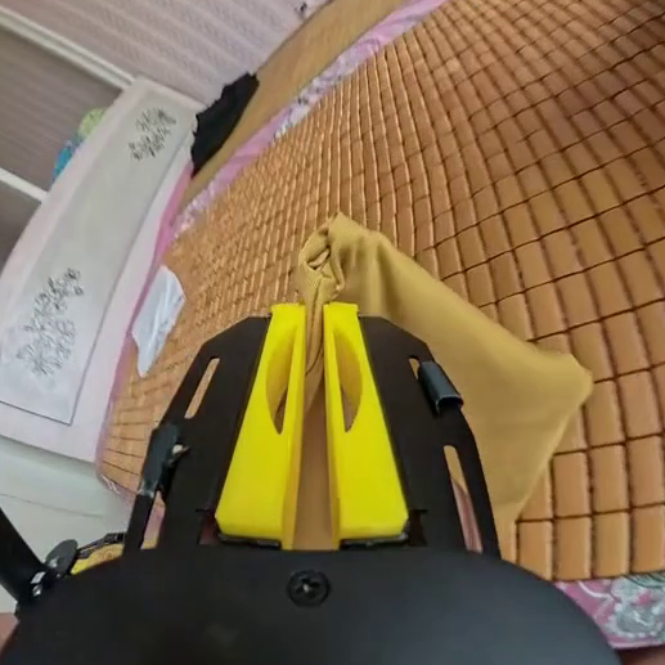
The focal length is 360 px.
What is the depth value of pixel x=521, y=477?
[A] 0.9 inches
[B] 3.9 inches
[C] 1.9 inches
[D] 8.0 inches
[D] 8.0 inches
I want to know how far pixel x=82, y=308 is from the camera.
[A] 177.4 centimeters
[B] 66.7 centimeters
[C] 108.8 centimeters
[C] 108.8 centimeters
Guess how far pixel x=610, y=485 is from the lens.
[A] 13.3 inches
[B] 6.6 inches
[B] 6.6 inches
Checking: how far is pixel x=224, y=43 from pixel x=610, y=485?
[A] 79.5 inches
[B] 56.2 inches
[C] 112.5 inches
[A] 79.5 inches
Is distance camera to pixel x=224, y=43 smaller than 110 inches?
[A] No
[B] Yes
[B] Yes
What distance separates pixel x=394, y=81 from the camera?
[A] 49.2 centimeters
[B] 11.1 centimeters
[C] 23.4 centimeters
[A] 49.2 centimeters
